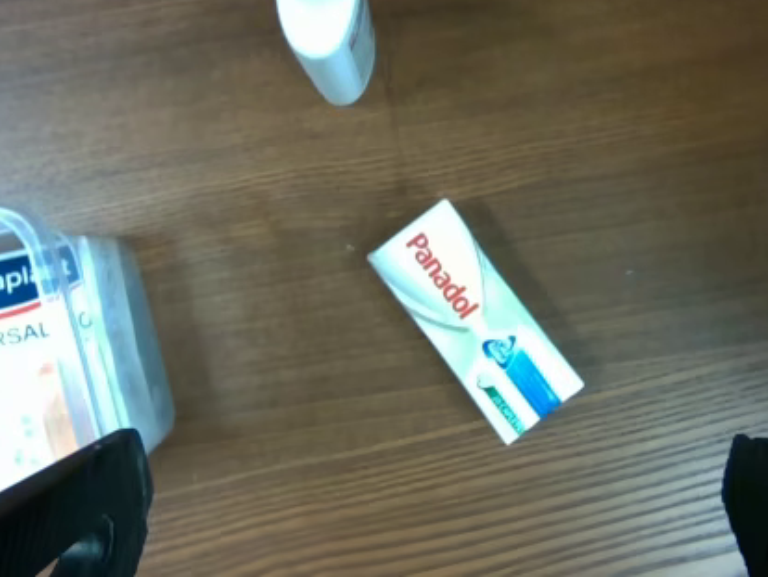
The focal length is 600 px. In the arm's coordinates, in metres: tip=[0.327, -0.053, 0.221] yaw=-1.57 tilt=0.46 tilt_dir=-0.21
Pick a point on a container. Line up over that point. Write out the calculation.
Container: pixel (15, 370)
Where the gripper would land: (411, 320)
Offset right in the image ≈ -0.178 m
Offset up in the image ≈ -0.021 m
Image right, in the arm's axes = (cos(yaw), sin(yaw)) = (cos(-1.57), sin(-1.57)) = (0.001, -1.000)
Image up, in the arm's axes = (-sin(yaw), cos(yaw)) = (1.000, 0.001)
Move = offset right * image right + offset up * image up = -0.178 * (0.001, -1.000) + (-0.021) * (1.000, 0.001) = (-0.021, 0.178) m
Target = tip + move = (0.327, -0.053) + (-0.021, 0.178) = (0.306, 0.125) m
Distance to move = sqrt((-0.021)^2 + 0.178^2) = 0.179 m
Already lined up (within 0.02 m)? 0.179 >= 0.02, so no
